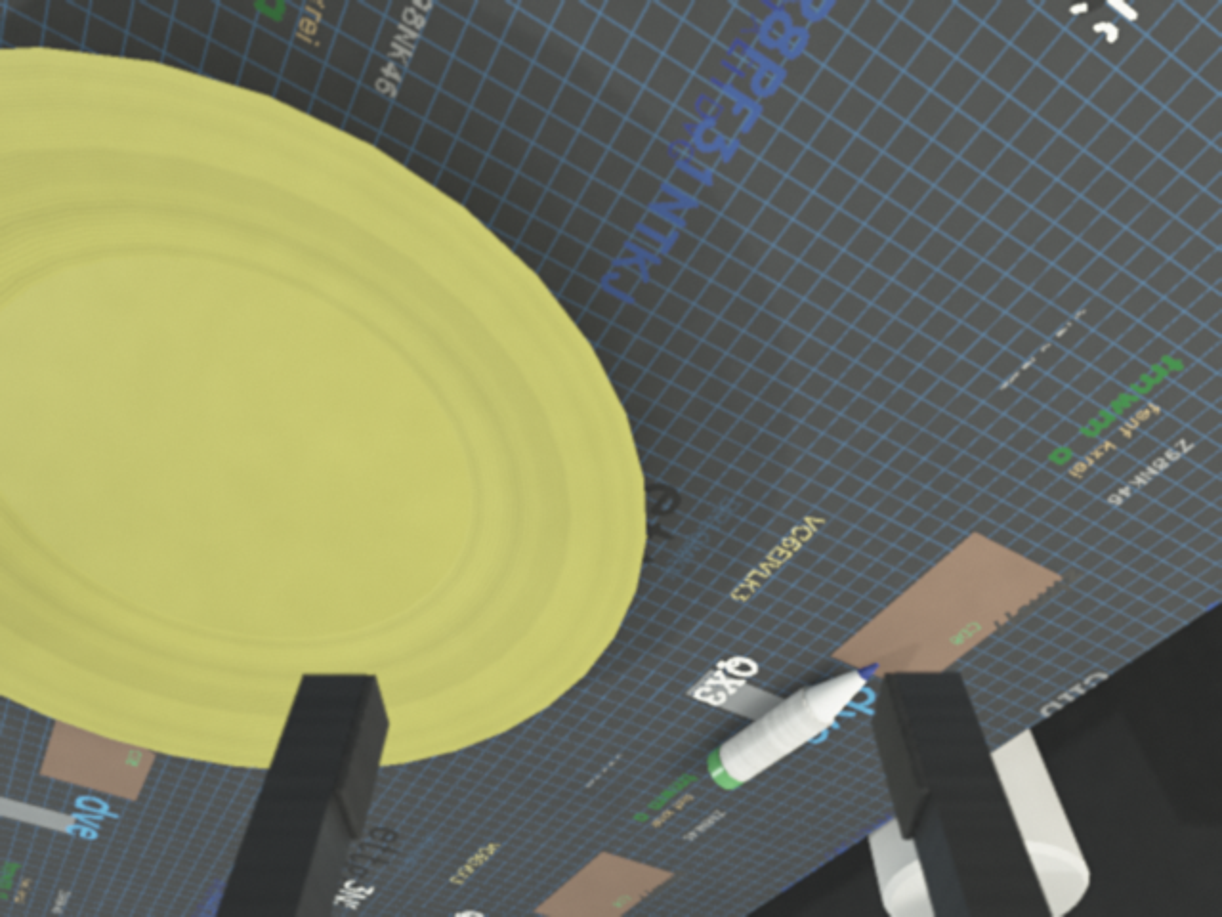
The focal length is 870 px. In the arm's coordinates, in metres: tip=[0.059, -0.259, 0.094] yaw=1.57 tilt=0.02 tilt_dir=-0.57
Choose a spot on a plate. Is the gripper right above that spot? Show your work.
Plate: at (281, 428)
Going straight down, the gripper lands at: (630, 257)
Error right in the picture: about -0.103 m
Error up in the picture: about -0.051 m
Picture right, in the arm's axes = (cos(yaw), sin(yaw)) = (cos(1.57), sin(1.57)) = (0.001, 1.000)
Picture up, in the arm's axes = (-sin(yaw), cos(yaw)) = (-1.000, 0.001)
Move = error right * picture right + error up * picture up = -0.103 * (0.001, 1.000) + (-0.051) * (-1.000, 0.001) = (0.051, -0.103) m
Target = tip + move = (0.059, -0.259) + (0.051, -0.103) = (0.110, -0.362) m
Length of the move = sqrt(0.051^2 + (-0.103)^2) = 0.115 m
Lined up (within 0.02 m)? 0.115 >= 0.02, so no
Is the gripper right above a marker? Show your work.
Marker: at (783, 728)
Going straight down, the gripper lands at: (630, 257)
Error right in the picture: about 0.056 m
Error up in the picture: about -0.186 m
Picture right, in the arm's axes = (cos(yaw), sin(yaw)) = (cos(1.57), sin(1.57)) = (0.001, 1.000)
Picture up, in the arm's axes = (-sin(yaw), cos(yaw)) = (-1.000, 0.001)
Move = error right * picture right + error up * picture up = 0.056 * (0.001, 1.000) + (-0.186) * (-1.000, 0.001) = (0.186, 0.056) m
Target = tip + move = (0.059, -0.259) + (0.186, 0.056) = (0.245, -0.203) m
Length of the move = sqrt(0.186^2 + 0.056^2) = 0.194 m
Lined up (within 0.02 m)? 0.194 >= 0.02, so no
